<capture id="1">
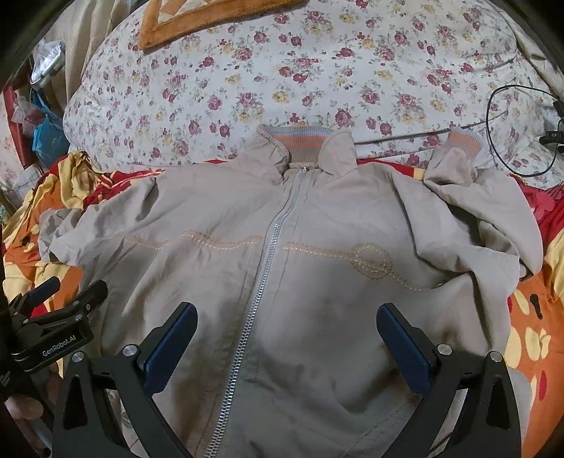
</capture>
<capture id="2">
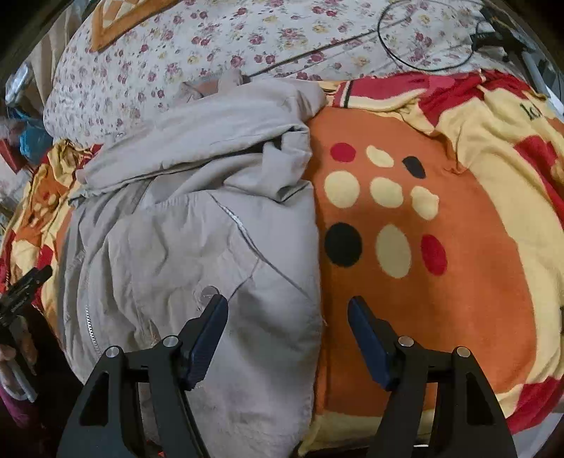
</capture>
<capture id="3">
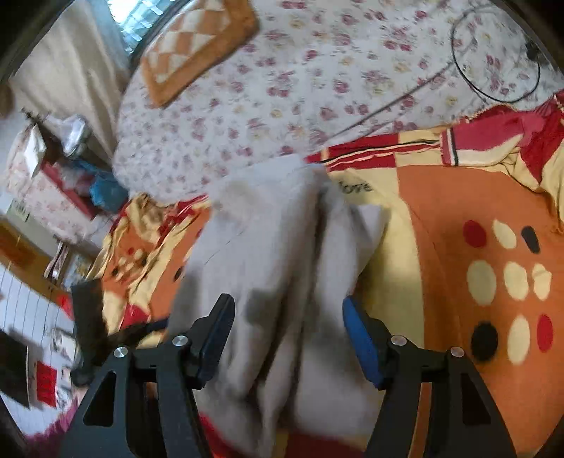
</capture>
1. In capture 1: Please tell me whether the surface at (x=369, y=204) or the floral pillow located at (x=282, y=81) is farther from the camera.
I'd go with the floral pillow located at (x=282, y=81).
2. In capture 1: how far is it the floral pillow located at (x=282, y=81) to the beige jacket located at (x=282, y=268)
I get 30.0 cm.
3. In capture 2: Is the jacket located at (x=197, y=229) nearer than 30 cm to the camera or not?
yes
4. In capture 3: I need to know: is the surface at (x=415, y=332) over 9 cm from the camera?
yes
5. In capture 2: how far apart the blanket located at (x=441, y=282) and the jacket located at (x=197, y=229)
It comes to 19.5 cm.
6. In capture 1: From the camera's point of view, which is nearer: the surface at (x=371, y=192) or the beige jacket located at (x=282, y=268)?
Looks like the beige jacket located at (x=282, y=268).
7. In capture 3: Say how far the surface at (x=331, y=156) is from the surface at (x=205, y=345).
About 37.3 cm, straight-line.
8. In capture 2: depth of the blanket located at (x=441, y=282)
It's 13.6 cm away.
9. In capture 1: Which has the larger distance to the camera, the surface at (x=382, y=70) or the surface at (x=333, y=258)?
The surface at (x=382, y=70) is the farther one.
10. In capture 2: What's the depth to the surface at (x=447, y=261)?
Depth: 14.2 cm.
